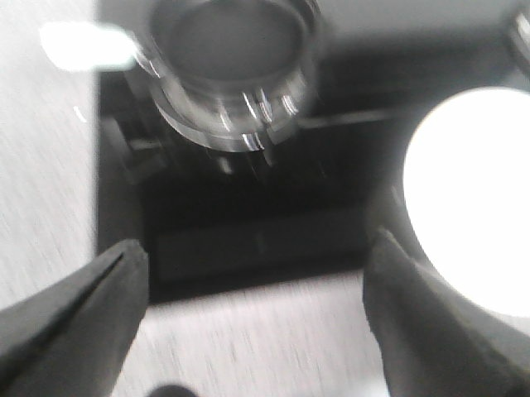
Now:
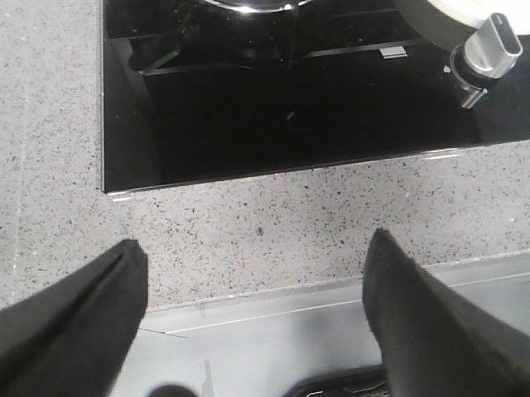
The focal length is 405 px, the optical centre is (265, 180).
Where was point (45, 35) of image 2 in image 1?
[44, 166]
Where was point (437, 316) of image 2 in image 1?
on the gripper
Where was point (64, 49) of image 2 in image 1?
[61, 179]
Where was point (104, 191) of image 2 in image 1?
hidden
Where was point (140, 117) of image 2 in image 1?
hidden
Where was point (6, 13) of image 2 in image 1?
[7, 143]
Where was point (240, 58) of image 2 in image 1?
[220, 187]
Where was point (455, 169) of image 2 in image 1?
hidden
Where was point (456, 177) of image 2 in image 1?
hidden
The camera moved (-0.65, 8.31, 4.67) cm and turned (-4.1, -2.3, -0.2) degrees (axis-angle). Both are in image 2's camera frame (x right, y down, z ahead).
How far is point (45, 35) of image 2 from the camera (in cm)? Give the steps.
Same point in image 1: (44, 166)
Lens distortion: small
Corrected for the turn = (44, 166) rotated by (4.1, 2.3, 0.2) degrees = (64, 137)
Shift in y = 137 - 35 = 102 px
Pixels from centre = 137 - 180 = -43 px
Depth = (focal length × move down - pixels from centre × move ahead) / shift = (405 × 8.31 - (-43) × 4.67) / 102 = (3365.55 - (-200.81)) / 102 = 3566.36 / 102 = 35.0 cm
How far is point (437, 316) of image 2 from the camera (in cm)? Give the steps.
Same point in image 1: it moves with the camera, so can't triangulate
Estimated depth ≈ 8.1 cm
